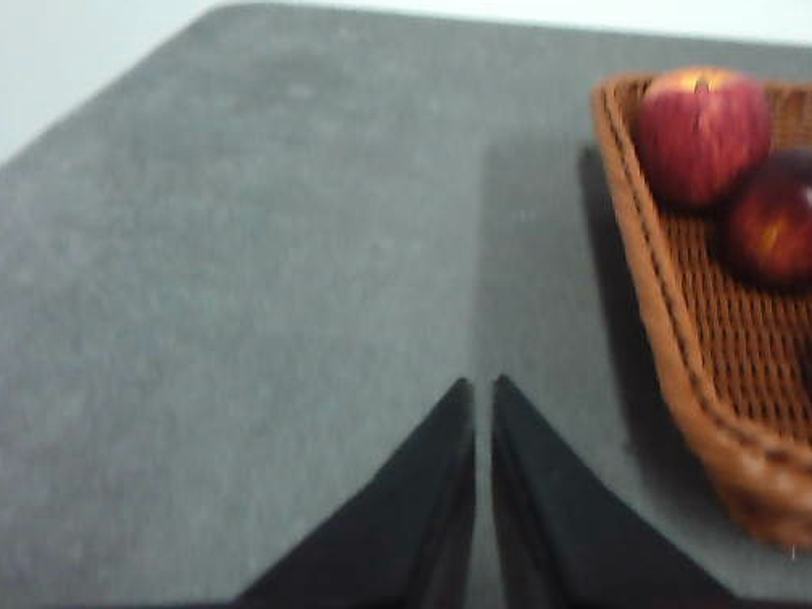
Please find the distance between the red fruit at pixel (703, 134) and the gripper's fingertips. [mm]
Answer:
269mm
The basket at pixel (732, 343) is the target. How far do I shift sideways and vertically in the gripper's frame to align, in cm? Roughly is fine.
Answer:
10cm to the right / 9cm down
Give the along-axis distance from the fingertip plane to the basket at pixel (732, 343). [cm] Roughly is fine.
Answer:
17cm
